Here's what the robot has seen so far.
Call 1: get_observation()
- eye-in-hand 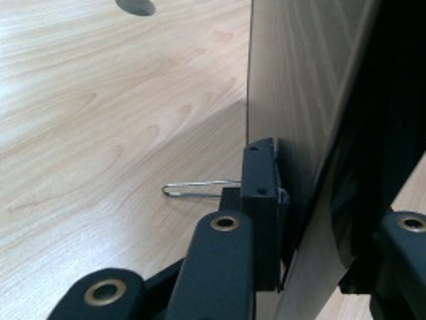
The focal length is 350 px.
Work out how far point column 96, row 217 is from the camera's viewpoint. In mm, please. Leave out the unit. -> 277
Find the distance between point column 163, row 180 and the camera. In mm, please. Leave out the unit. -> 313
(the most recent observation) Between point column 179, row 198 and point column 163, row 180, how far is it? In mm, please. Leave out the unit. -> 22
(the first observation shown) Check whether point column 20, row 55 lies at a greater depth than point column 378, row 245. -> Yes.
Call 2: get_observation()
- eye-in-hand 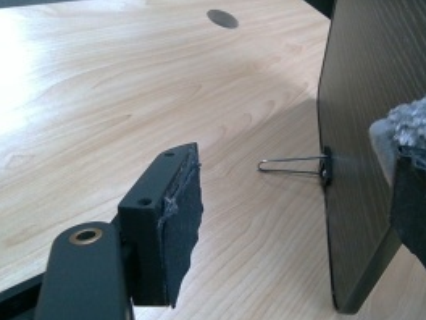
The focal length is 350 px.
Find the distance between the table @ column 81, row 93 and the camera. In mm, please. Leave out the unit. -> 350
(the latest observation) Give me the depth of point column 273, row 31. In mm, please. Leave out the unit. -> 552
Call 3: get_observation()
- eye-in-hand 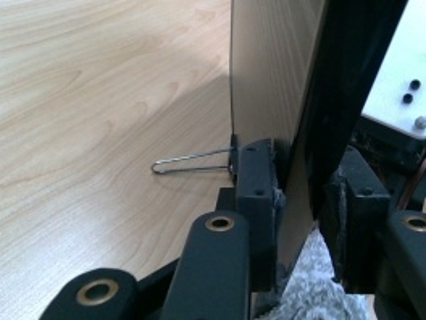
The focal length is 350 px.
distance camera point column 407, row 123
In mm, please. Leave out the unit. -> 137
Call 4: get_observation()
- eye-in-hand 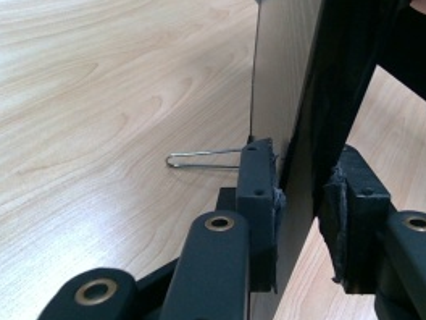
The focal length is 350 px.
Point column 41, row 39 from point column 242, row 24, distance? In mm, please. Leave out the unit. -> 253
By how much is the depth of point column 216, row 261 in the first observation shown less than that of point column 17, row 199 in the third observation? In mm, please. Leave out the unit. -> 193
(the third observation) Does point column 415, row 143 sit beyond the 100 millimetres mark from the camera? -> Yes.
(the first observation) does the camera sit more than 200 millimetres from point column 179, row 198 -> Yes.
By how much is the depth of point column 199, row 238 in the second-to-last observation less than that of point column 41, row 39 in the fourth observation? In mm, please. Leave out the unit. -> 274
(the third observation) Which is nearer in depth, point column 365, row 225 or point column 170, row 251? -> point column 365, row 225
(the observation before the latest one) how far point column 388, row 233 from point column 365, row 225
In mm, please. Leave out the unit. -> 7
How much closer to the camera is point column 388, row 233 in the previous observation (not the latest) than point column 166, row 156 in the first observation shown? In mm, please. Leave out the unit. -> 263
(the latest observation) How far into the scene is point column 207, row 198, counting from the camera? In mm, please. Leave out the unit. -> 296
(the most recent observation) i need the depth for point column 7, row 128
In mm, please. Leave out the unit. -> 279
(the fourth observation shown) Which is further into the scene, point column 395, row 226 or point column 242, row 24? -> point column 242, row 24
